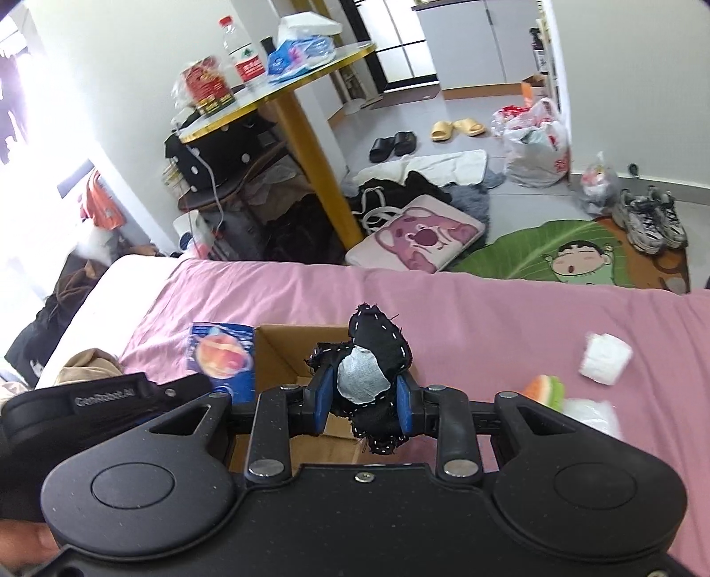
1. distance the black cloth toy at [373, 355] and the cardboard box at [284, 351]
8.7 inches
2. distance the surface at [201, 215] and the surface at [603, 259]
54.4 inches
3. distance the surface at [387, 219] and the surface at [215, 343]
37.6 inches
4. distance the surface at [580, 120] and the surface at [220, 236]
53.3 inches
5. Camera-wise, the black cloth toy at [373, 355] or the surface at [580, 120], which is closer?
The black cloth toy at [373, 355]
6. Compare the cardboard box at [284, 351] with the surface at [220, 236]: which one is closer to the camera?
The cardboard box at [284, 351]
